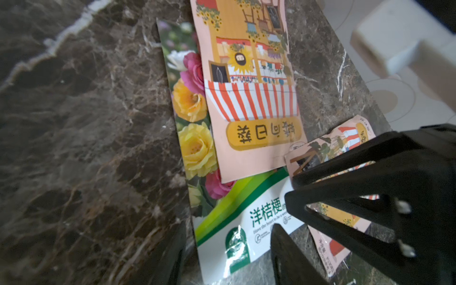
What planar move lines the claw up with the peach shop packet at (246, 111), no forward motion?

right 1.7 centimetres, up 4.8 centimetres

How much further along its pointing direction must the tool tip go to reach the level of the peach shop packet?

roughly 7.2 centimetres

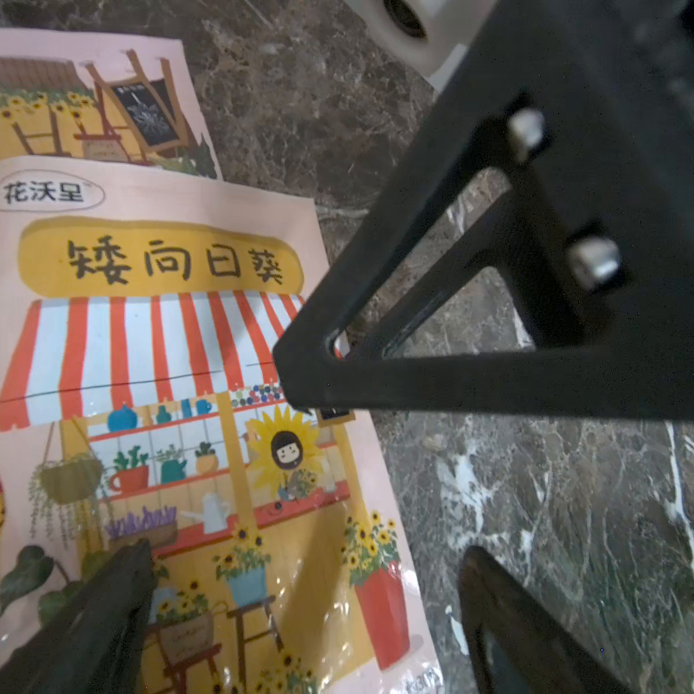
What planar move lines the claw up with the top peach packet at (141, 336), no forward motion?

left 4.8 centimetres, up 3.8 centimetres

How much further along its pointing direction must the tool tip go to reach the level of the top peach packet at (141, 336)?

roughly 4.2 centimetres

